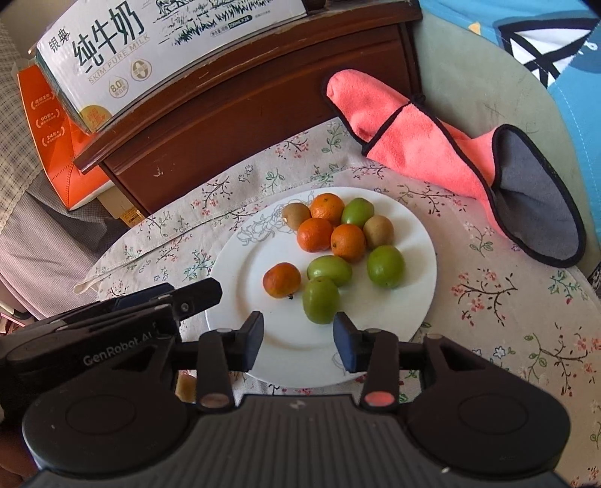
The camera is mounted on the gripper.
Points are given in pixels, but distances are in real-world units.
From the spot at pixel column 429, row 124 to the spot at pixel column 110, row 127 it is 14.7in.
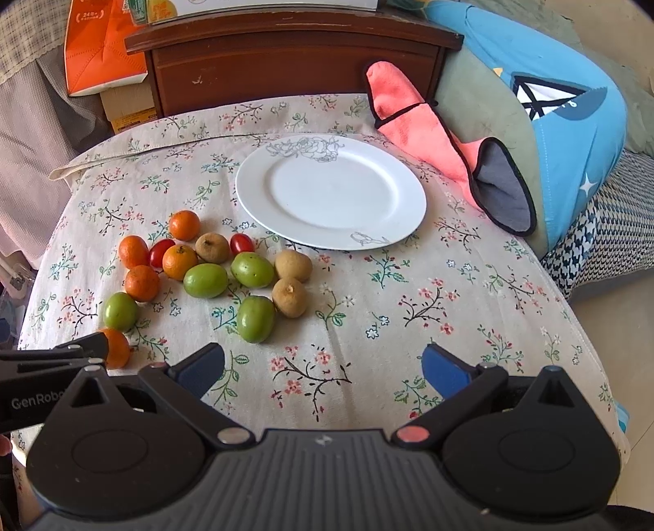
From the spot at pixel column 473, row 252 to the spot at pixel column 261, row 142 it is 11.7in.
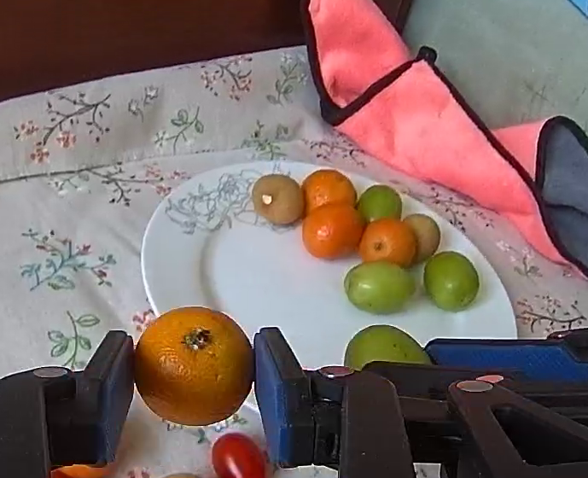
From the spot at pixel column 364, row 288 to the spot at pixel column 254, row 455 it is 4.4in.
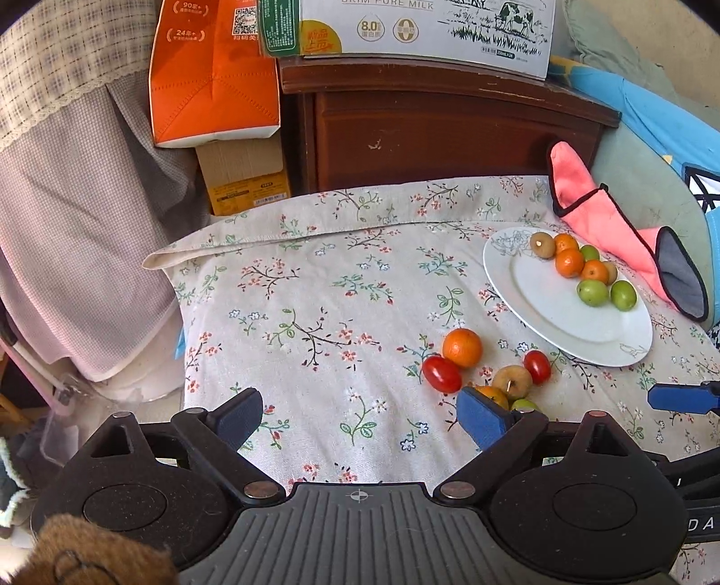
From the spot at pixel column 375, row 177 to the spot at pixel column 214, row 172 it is 9.4in.
